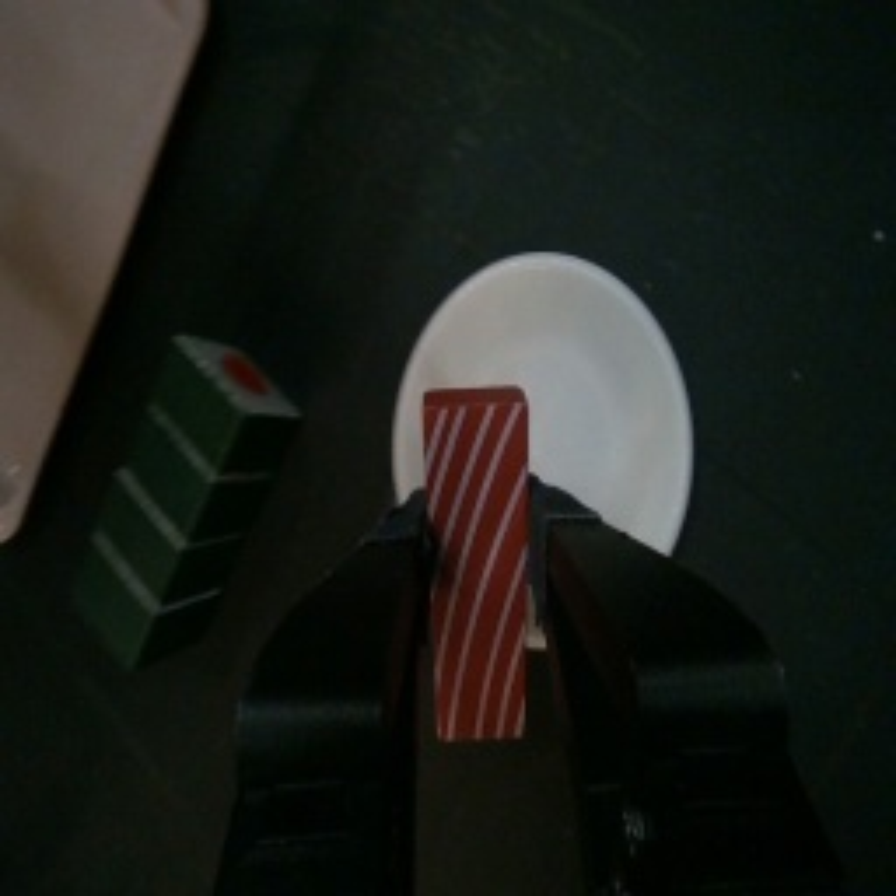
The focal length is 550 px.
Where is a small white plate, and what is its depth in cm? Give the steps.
Location: (603, 379)
Edges: (411, 363), (686, 417)
Size in pixels = sqrt((686 - 411)^2 + (417 - 363)^2) = 280 px
True size ≈ 9.5 cm
Distance from the camera = focal length * true size / size in pixels = 550 * 9.5 / 280 = 18.7 cm
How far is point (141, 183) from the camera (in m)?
0.24
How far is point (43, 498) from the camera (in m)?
0.28
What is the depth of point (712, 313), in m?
0.18
